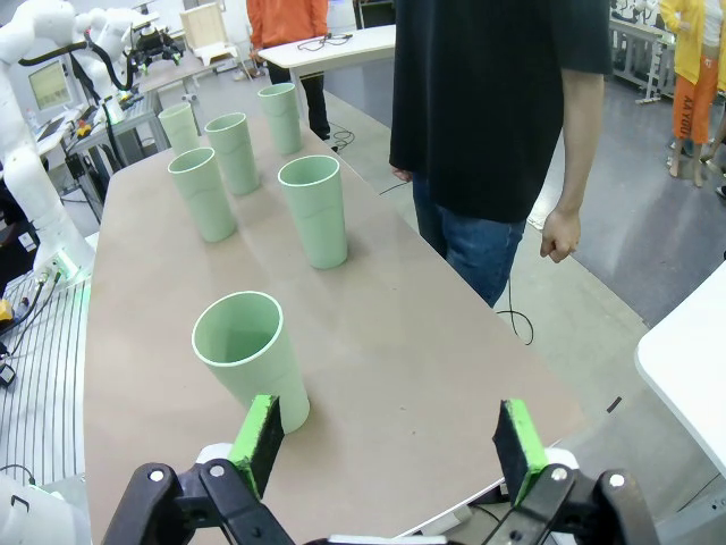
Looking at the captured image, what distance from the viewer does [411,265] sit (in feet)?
2.090

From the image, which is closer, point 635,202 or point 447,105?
point 447,105

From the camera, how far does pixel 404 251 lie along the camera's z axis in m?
0.663

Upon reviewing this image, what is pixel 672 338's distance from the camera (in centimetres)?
48.1

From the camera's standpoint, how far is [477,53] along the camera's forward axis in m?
0.560

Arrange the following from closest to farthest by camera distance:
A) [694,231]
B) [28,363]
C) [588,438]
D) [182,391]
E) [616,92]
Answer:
[182,391], [28,363], [588,438], [694,231], [616,92]

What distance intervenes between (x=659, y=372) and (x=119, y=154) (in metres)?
2.835

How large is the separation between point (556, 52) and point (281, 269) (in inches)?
22.58

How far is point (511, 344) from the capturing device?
0.507 meters

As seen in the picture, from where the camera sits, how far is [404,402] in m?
0.468

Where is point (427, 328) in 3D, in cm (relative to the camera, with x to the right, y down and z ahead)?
(8.6, 5.9, 54.3)

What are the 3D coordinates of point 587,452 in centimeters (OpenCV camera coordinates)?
(78.7, 58.8, 120.3)

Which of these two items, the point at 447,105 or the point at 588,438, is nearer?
the point at 447,105

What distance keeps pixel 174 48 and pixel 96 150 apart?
172.5cm

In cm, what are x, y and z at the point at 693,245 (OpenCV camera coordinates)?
(197.1, -23.2, 186.1)

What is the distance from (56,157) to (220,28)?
1348 millimetres

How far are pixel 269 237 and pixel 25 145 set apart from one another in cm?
71.4

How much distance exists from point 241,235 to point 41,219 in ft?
2.040

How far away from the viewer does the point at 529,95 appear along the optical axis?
583 mm

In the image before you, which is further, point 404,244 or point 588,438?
point 588,438

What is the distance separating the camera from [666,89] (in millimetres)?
3383

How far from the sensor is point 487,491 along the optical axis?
38.0 centimetres

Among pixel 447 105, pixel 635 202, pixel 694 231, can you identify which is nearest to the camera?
pixel 447 105
